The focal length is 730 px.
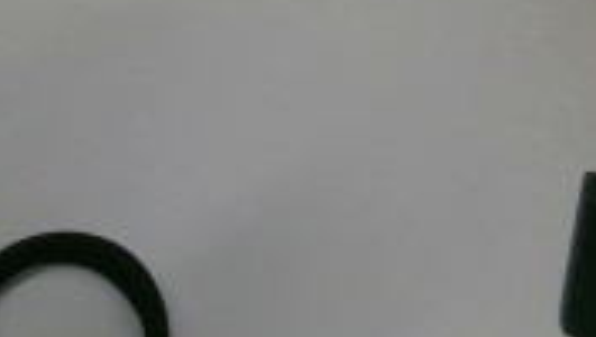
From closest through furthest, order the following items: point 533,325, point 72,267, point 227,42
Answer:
point 72,267, point 533,325, point 227,42

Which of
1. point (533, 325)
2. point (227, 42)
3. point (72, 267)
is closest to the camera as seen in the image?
point (72, 267)

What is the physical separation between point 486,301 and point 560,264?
0.079 feet

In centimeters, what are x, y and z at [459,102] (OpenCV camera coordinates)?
(4.4, -1.9, 21.7)

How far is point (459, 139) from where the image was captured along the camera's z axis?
210mm

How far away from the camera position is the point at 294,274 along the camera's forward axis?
0.175m

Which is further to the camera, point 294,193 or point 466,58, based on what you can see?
point 466,58

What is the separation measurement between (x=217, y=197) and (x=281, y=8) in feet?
0.234

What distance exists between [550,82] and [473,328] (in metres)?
0.087

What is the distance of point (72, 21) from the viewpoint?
203mm

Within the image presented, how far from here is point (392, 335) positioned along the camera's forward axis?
17.2 centimetres

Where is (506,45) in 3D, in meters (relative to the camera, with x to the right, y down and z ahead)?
(0.062, -0.037, 0.235)

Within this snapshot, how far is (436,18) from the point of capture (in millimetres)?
235

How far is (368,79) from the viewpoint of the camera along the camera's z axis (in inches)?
8.45

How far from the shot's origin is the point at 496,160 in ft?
0.684

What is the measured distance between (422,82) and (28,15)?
0.115 meters

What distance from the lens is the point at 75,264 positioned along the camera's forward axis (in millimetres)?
162

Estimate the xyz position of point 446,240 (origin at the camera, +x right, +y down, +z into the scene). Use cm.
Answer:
(3.5, 1.8, 19.0)

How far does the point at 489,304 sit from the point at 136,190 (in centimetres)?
8.8

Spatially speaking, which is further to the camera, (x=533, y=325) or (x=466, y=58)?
(x=466, y=58)

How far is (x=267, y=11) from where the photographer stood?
22.2 cm

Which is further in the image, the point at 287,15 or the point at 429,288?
the point at 287,15
